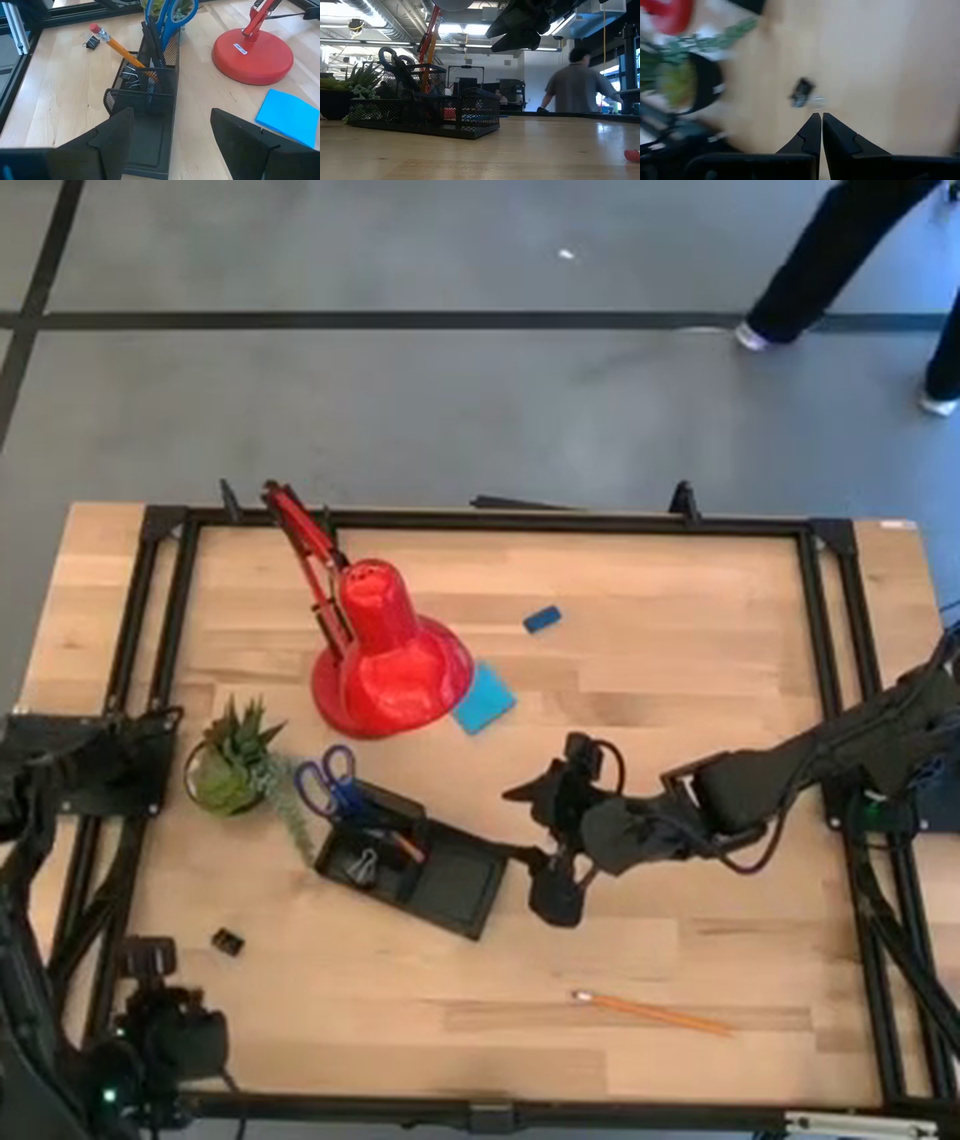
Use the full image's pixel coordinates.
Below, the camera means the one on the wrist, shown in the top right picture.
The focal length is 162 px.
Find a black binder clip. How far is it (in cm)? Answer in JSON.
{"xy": [802, 93], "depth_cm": 20.3}
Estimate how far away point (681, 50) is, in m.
0.227
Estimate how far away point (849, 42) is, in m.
0.175
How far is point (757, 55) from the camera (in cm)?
23.9
